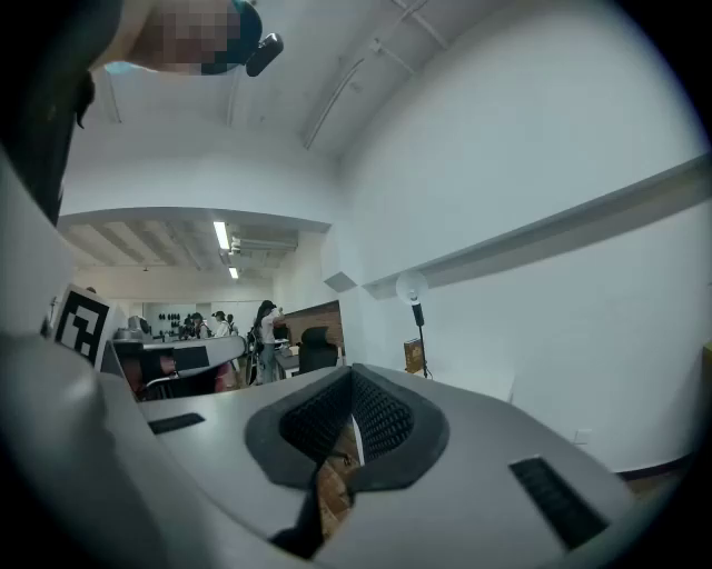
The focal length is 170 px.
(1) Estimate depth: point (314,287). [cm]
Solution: ~270.7 centimetres
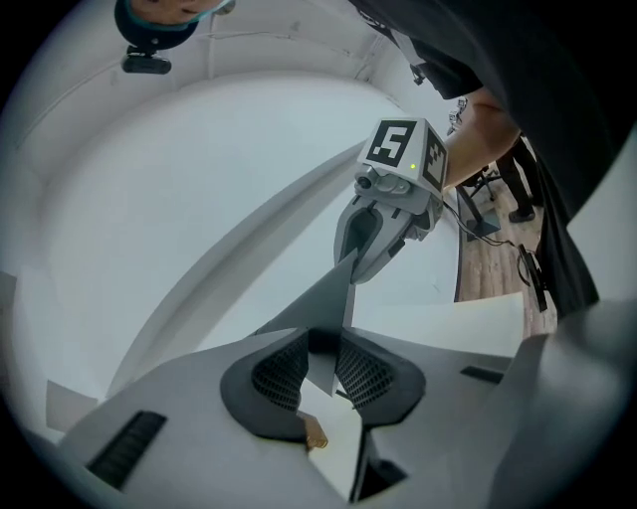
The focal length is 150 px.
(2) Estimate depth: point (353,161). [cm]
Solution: ~102.1 centimetres
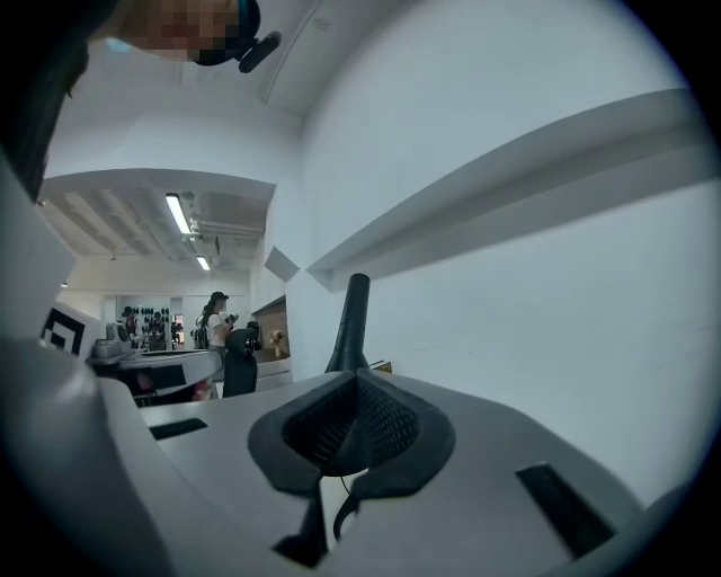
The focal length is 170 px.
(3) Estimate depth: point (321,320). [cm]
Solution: ~98.3 centimetres
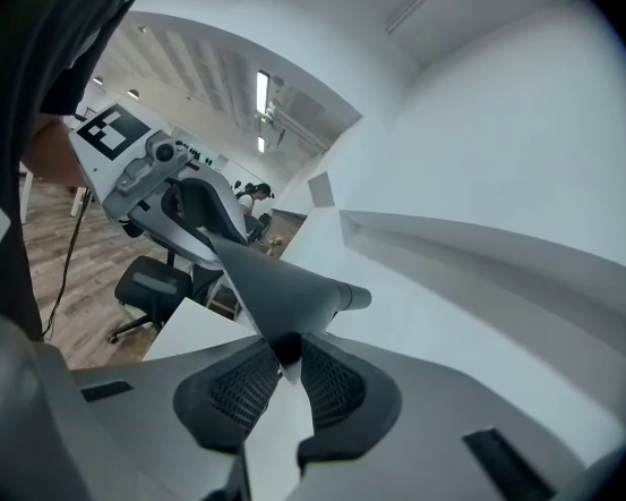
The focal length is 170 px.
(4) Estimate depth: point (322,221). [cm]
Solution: ~102.1 centimetres
